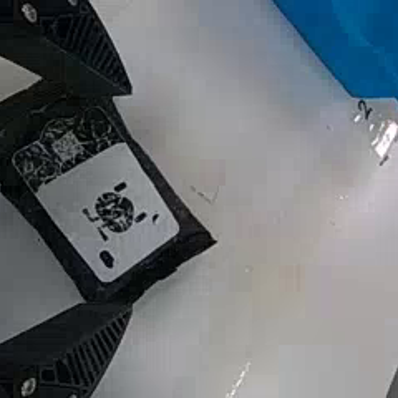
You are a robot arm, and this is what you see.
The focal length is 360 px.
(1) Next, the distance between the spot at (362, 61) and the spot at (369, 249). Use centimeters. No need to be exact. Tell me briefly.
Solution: Around 18 centimetres, point to point.
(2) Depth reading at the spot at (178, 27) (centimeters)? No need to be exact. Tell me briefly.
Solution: About 28 centimetres from the camera.
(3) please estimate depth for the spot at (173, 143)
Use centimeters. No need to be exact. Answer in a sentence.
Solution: I'd say 27 centimetres.
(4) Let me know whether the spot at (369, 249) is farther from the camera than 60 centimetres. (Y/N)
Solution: N
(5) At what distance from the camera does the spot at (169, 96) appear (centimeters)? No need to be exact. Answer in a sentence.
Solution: It's about 27 centimetres away.
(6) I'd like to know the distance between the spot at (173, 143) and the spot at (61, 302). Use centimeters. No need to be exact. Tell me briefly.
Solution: Approximately 13 centimetres.
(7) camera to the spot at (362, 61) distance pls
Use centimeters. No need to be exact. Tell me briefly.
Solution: Looks like 27 centimetres.
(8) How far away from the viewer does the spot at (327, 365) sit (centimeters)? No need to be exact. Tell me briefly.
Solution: 30 centimetres, roughly.
